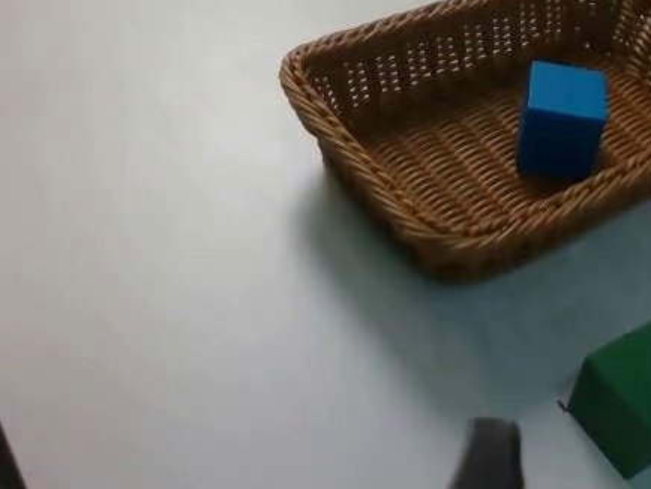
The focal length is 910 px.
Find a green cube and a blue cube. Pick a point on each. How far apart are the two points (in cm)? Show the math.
Green cube: pixel (645, 398), depth ≈ 44.6 cm
Blue cube: pixel (560, 119), depth ≈ 56.6 cm
Difference across the image ≈ 15.4 cm
Depth difference = 56.6 - 44.6 = 12.0 cm
Straight-line distance = sqrt(difference across the image^2 + depth difference^2) = sqrt(15.4^2 + 12.0^2) = 19.5 cm
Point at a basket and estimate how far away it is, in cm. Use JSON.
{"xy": [368, 174], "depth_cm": 50.1}
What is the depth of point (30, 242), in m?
0.532
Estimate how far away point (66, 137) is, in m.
0.591
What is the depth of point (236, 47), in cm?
67.3
